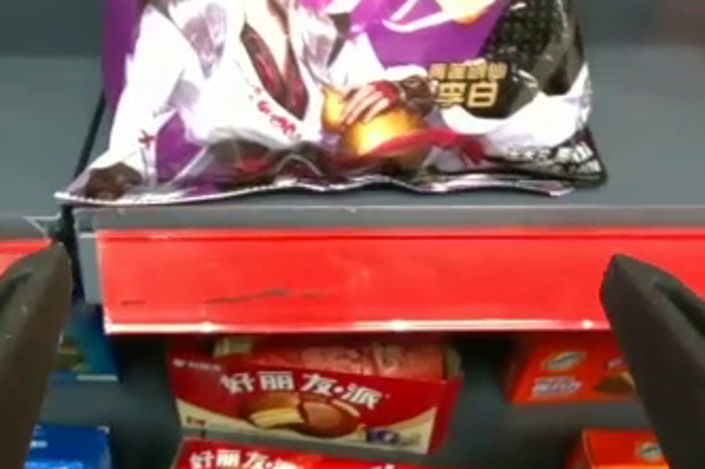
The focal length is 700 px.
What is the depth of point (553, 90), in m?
0.224
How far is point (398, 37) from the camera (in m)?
0.209
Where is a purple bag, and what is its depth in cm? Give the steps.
Pixel: (345, 49)
Edge pixels: (105, 57), (582, 57)
Size in pixels = 582 - 105 = 477 px
True size ≈ 15.5 cm
Distance = focal length · true size / size in pixels = 700 · 15.5 / 477 = 22.7 cm
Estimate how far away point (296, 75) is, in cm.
21.1
